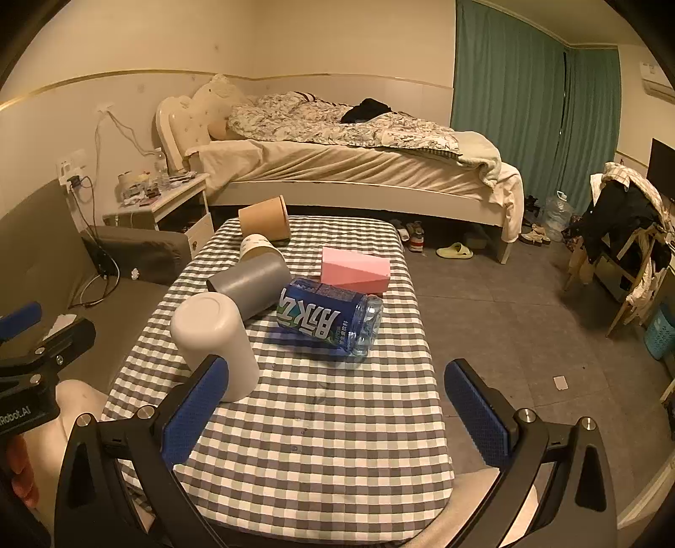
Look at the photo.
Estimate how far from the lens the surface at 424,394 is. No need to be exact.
Approximately 25 centimeters
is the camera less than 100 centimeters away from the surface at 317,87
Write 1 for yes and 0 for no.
0
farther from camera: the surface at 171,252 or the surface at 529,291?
The surface at 529,291
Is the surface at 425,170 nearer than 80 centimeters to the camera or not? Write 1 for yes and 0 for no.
0
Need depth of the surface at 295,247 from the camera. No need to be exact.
Approximately 48 centimeters
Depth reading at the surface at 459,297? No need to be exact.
Approximately 117 centimeters
